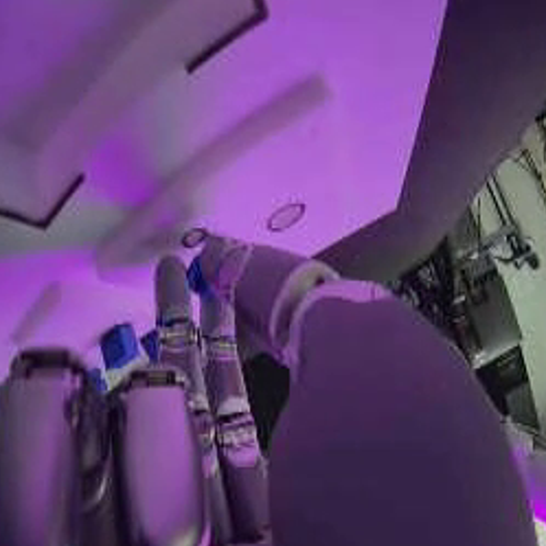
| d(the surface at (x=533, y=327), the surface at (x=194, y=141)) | 3.134 m |
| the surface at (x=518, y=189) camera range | 2.138 m |
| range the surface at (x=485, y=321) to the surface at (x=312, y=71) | 1.485 m |
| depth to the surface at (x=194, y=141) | 0.098 m |
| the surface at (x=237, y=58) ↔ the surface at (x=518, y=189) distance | 3.080 m |
